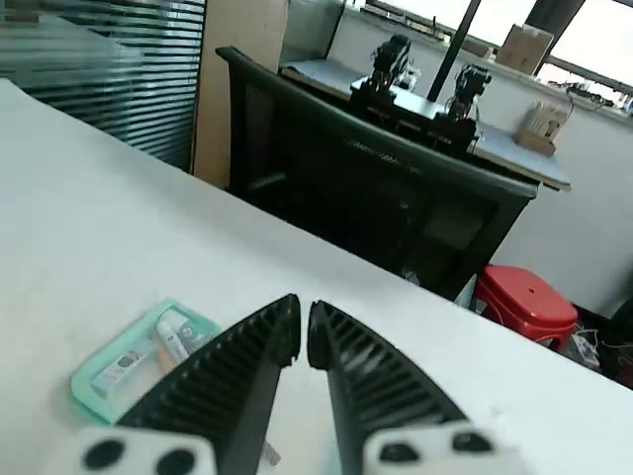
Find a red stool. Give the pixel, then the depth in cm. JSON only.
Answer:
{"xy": [524, 302], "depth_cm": 147.5}

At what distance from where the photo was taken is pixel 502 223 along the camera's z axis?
0.581m

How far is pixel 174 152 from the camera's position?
1321mm

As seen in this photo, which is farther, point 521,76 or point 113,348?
point 521,76

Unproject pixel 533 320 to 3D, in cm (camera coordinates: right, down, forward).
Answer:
(66.3, 26.3, 143.1)

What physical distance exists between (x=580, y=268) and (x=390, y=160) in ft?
6.487

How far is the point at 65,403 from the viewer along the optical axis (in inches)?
12.77

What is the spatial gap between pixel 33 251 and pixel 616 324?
239.4 centimetres

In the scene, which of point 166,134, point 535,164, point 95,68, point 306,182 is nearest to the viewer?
point 306,182

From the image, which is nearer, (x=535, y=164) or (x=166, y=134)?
(x=166, y=134)

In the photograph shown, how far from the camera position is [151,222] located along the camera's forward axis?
54.6cm

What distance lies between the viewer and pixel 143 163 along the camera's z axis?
0.658 meters

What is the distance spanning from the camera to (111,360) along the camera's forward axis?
36.6 centimetres

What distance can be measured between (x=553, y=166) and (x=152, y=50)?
1.446m

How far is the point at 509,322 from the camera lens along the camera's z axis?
1484mm

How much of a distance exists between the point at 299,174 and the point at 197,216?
188 millimetres

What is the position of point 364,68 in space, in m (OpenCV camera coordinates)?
(0.185, -0.811, 2.146)

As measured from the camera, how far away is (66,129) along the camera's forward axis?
2.179 ft
